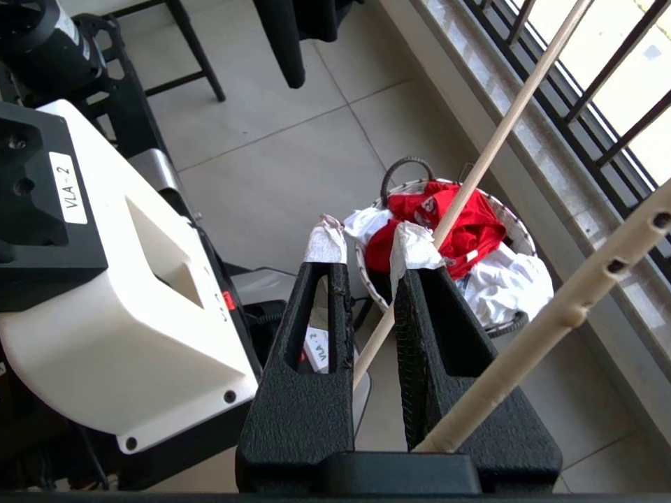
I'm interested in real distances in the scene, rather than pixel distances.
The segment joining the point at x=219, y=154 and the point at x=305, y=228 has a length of 0.38 meters.
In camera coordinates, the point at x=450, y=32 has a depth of 1.20 meters.
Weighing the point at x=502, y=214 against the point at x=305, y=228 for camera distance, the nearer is the point at x=502, y=214.
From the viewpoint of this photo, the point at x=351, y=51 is 1.53 meters away.
